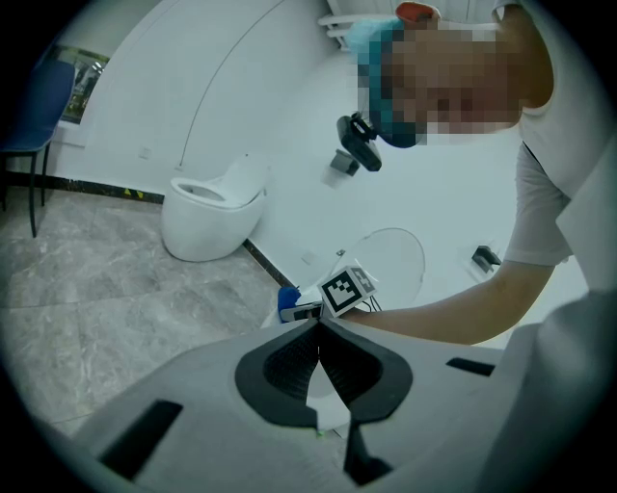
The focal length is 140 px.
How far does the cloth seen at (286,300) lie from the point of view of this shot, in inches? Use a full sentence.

From where the picture was taken, the cloth seen at (286,300) is about 12.5 inches away.

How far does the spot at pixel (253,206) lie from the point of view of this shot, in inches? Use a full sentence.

From where the picture was taken, the spot at pixel (253,206) is about 35.3 inches away.

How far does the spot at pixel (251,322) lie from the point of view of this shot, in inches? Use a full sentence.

From where the picture was taken, the spot at pixel (251,322) is about 27.8 inches away.

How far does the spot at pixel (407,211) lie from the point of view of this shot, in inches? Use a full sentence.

From where the picture was taken, the spot at pixel (407,211) is about 31.8 inches away.

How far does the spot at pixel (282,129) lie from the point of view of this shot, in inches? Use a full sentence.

From where the picture was taken, the spot at pixel (282,129) is about 45.9 inches away.

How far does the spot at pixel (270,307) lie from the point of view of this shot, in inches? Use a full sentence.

From where the picture was taken, the spot at pixel (270,307) is about 34.9 inches away.

